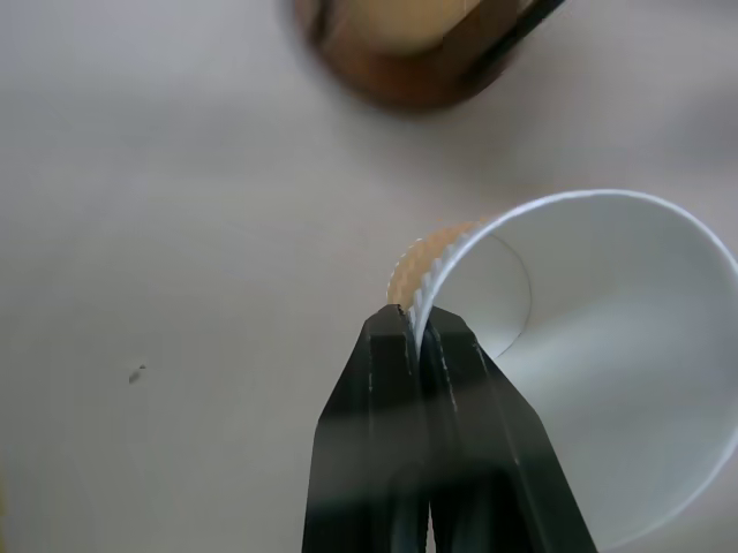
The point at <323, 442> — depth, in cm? The point at <323, 442> sits about 6.3 cm away.
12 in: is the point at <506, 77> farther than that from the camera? no
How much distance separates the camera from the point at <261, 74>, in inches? 6.8 in from the camera.
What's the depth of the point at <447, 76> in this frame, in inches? The point at <447, 76> sits about 7.2 in away.
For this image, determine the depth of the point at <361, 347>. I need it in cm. I'd say 7.5 cm.
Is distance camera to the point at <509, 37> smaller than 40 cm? yes
